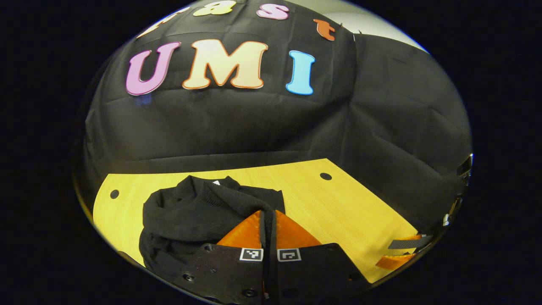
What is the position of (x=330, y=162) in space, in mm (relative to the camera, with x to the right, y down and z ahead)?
(316, 53, 658)

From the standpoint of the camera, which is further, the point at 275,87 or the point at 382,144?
the point at 382,144

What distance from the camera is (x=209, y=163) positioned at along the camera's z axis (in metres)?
0.61

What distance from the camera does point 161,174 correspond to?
0.37 metres

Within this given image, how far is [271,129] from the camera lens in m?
0.67

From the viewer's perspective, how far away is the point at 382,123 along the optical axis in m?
0.67

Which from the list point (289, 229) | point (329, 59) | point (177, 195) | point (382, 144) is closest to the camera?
point (289, 229)

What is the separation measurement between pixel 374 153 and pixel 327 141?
0.38 metres

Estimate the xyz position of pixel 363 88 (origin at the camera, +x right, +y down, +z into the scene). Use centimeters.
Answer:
(59.0, -47.6, 60.5)

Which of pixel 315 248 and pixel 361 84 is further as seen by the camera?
pixel 361 84

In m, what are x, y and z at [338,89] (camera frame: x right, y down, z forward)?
(0.412, -0.447, 0.650)

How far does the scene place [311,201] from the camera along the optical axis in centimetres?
39.6

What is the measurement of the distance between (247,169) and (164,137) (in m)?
0.42

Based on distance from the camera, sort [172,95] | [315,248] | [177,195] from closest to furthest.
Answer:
[315,248]
[177,195]
[172,95]

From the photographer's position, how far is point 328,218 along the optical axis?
328mm

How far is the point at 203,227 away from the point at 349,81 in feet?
3.44

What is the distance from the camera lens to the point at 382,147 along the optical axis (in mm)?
692

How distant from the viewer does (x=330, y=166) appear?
2.040 feet

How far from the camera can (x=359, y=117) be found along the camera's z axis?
2.370 ft

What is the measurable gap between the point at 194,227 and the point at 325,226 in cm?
32.7

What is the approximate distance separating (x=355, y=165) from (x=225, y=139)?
37.56 inches

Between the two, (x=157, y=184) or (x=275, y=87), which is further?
(x=275, y=87)

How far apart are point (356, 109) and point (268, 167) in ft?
2.33
